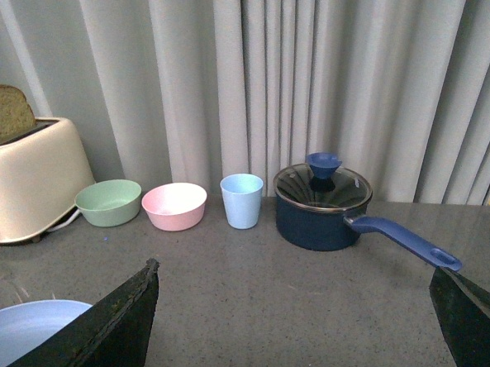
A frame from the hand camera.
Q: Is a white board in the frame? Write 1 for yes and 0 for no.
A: 0
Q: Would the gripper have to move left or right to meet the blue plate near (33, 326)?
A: left
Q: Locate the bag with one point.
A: not visible
